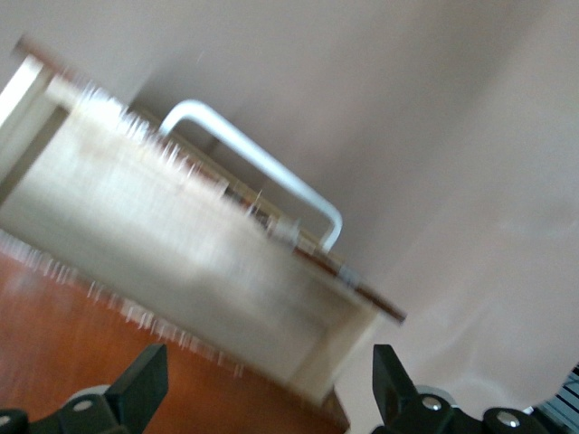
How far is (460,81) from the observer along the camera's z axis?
1.497 feet

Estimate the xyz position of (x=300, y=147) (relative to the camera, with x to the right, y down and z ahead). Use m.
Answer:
(0.010, -0.090, 0.432)

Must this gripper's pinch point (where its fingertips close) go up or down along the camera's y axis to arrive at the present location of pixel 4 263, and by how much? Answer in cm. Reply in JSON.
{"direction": "up", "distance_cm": 3.8}

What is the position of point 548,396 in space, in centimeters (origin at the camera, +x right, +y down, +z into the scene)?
(46.0, 31.5, 62.5)

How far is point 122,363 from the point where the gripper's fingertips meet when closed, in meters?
0.123

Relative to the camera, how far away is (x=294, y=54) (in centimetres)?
40.5

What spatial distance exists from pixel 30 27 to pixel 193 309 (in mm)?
322

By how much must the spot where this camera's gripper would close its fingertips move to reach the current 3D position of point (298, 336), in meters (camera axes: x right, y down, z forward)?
(0.017, 0.061, 0.209)

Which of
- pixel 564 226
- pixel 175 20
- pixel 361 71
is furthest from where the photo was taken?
pixel 564 226

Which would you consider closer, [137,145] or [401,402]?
[401,402]

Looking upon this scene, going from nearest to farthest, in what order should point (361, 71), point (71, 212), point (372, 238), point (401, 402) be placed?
1. point (401, 402)
2. point (71, 212)
3. point (361, 71)
4. point (372, 238)

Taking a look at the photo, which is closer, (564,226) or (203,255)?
(203,255)

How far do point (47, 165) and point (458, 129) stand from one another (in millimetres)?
470

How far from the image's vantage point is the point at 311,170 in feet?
1.449

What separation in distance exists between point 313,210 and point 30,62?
318 mm

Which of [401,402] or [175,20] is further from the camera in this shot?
[175,20]

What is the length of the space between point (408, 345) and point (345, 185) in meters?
0.273

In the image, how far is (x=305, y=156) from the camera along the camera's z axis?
1.430 feet

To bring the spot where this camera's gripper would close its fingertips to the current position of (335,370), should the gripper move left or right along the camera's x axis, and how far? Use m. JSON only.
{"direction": "right", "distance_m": 0.049}

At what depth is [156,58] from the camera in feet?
1.232

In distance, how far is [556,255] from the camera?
55.8cm

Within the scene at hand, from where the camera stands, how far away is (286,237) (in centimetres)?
27.9

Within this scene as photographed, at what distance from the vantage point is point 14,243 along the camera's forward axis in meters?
0.204

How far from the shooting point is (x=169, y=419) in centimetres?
24.3

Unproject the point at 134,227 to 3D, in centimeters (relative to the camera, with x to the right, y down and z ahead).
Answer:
(-14.1, 0.6, 31.1)

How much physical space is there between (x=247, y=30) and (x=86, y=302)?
32.4 cm

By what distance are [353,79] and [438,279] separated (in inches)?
12.25
